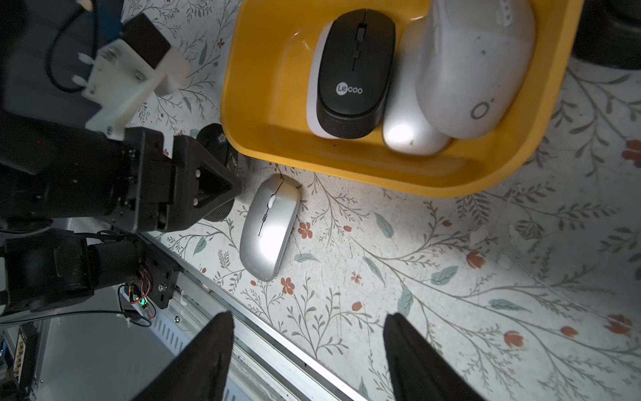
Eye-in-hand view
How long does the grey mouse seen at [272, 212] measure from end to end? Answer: 10.9 cm
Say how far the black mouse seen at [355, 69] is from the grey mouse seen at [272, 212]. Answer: 15.1 cm
